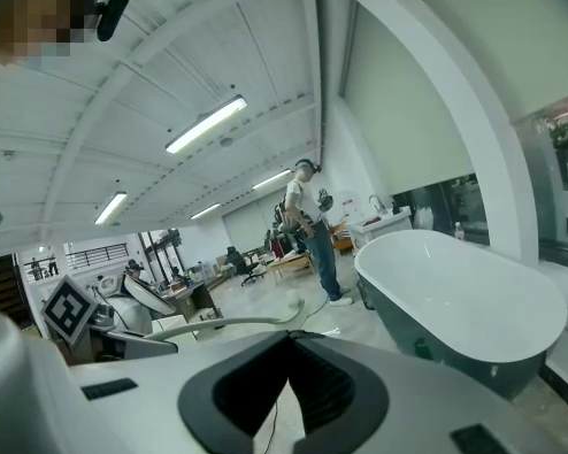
Compute the depth of the spot at pixel (256, 295) in camera coordinates.
A: 10.37 meters B: 3.30 meters C: 7.08 meters D: 4.83 meters
=> B
Compute the depth of the spot at pixel (423, 210) in camera coordinates.
A: 1.55 meters B: 2.67 meters
=> A
Compute the depth of the spot at pixel (324, 183) in camera coordinates.
A: 3.11 meters B: 5.40 meters
=> B
Compute the depth of the spot at pixel (398, 258) in camera coordinates.
A: 1.21 meters B: 0.22 meters C: 0.38 meters D: 0.68 meters
=> A
